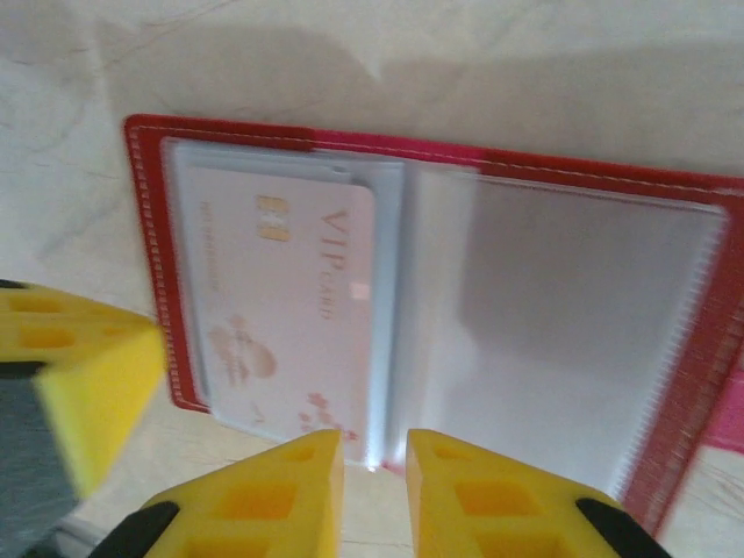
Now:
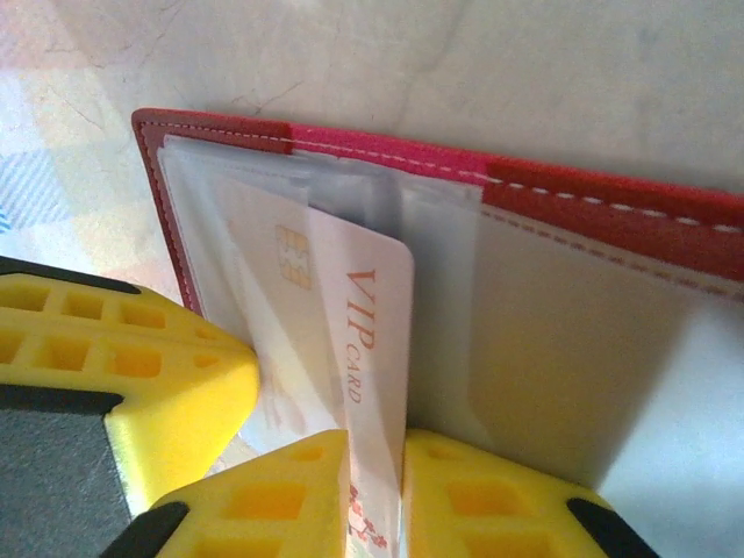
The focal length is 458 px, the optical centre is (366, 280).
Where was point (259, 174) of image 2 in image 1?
[289, 168]
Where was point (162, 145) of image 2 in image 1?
[158, 145]
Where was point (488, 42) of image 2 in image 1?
[477, 88]
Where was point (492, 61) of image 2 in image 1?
[478, 99]
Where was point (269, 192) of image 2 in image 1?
[298, 182]
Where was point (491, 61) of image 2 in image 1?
[478, 99]
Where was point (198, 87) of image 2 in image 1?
[188, 96]
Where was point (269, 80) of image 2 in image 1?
[281, 96]
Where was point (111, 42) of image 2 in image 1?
[51, 42]
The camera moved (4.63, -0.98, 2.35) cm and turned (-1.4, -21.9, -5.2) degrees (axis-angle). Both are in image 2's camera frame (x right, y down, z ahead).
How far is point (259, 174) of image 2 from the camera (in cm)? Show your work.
In image 1: (289, 168)
Lens distortion: small
Corrected for the turn = (289, 168) rotated by (1.4, 21.9, 5.2) degrees = (478, 156)
Parallax in x = 478 − 259 = 219 px
Pixels from centre = 478 − 366 = 112 px
Depth = (focal length × move right − pixels from centre × move ahead) ÷ parallax = (458 × 4.63 − 112 × 2.35) ÷ 219 = (2120.54 − 263.2) ÷ 219 = 1857.34 ÷ 219 = 8.5 cm
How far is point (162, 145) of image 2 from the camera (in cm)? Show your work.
In image 1: (158, 145)
Lens distortion: small
Corrected for the turn = (158, 145) rotated by (1.4, 21.9, 5.2) degrees = (357, 135)
Parallax in x = 357 − 162 = 195 px
Pixels from centre = 357 − 366 = -9 px
Depth = (focal length × move right − pixels from centre × move ahead) ÷ parallax = (458 × 4.63 − (-9) × 2.35) ÷ 195 = (2120.54 − (-21.15)) ÷ 195 = 2141.69 ÷ 195 = 11.0 cm
